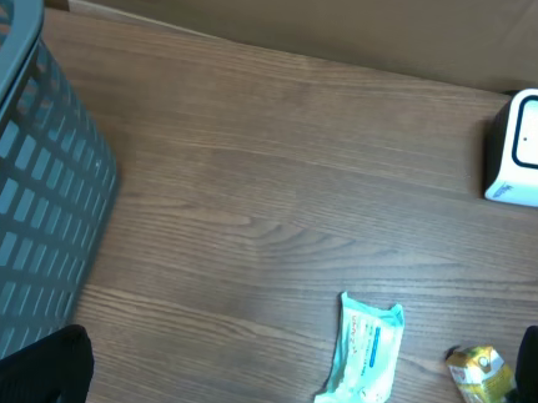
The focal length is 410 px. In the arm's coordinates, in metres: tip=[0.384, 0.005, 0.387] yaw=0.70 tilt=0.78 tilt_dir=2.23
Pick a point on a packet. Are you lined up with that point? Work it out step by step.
Packet: pixel (355, 396)
Spot straight below the gripper: (282, 343)
Offset right in the picture ≈ 0.078 m
Offset up in the picture ≈ -0.053 m
Picture right, in the arm's axes = (cos(yaw), sin(yaw)) = (cos(0.70), sin(0.70)) = (0.765, 0.644)
Picture up, in the arm's axes = (-sin(yaw), cos(yaw)) = (-0.644, 0.765)
Move = offset right · picture right + offset up · picture up = 0.078 · (0.765, 0.644) + (-0.053) · (-0.644, 0.765) = (0.094, 0.010) m
Target = tip + move = (0.384, 0.005) + (0.094, 0.010) = (0.478, 0.015) m
Length of the move = √(0.094² + 0.010²) = 0.095 m
Lined up (within 0.02 m)? 0.095 ≥ 0.02, so no
